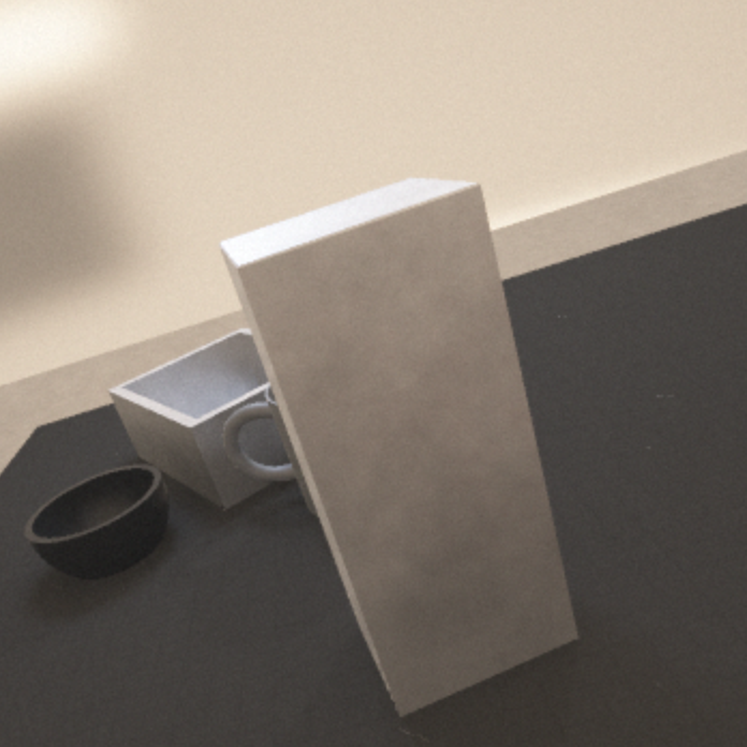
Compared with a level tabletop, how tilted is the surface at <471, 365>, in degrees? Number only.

90

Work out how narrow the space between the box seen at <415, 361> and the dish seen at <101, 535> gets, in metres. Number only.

0.167

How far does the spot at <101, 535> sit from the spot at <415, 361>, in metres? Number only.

0.271

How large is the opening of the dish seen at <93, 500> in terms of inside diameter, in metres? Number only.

0.079

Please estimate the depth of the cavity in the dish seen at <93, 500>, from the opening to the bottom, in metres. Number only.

0.034

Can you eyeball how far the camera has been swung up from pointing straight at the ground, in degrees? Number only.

70

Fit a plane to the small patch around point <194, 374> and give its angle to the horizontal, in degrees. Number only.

90

